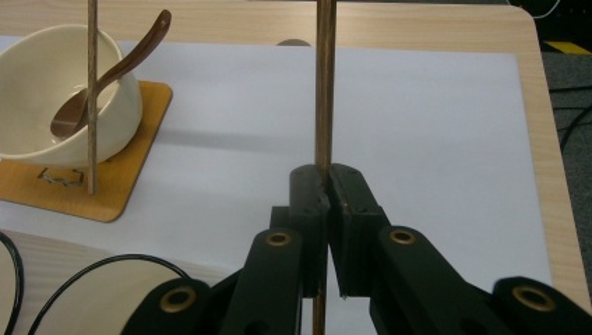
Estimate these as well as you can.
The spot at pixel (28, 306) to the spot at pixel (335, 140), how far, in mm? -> Going straight from the spot at pixel (28, 306) to the spot at pixel (335, 140) covers 220 millimetres.
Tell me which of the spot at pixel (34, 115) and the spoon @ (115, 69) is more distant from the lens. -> As for the spot at pixel (34, 115) and the spoon @ (115, 69), the farther away is the spot at pixel (34, 115).
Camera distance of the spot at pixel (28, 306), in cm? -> From the lens, the spot at pixel (28, 306) is about 14.4 centimetres away.
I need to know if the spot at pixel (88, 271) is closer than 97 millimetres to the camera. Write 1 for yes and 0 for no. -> 0
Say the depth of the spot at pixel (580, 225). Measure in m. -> The distance from the camera to the spot at pixel (580, 225) is 0.832 metres.
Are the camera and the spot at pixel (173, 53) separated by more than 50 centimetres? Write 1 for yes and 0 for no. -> 0
